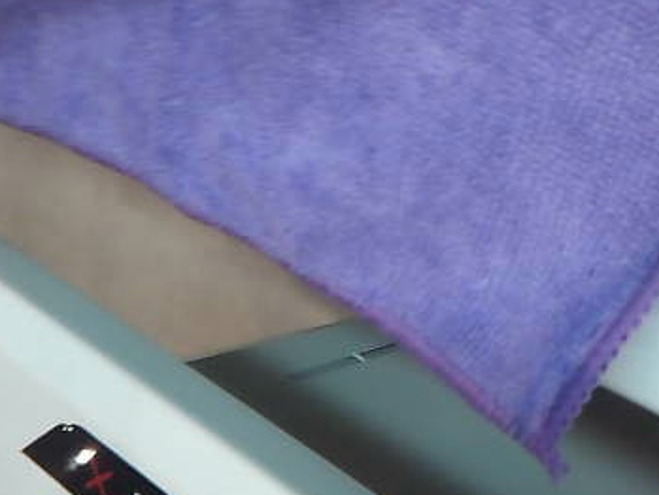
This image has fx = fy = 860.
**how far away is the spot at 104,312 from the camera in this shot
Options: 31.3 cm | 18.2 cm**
31.3 cm

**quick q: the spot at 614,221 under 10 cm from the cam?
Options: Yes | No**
No

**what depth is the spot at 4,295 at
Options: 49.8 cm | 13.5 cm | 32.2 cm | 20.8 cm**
32.2 cm

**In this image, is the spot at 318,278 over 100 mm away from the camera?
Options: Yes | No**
Yes

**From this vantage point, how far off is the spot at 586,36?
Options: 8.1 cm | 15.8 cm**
15.8 cm

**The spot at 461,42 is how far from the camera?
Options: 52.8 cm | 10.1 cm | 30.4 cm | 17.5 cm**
17.5 cm

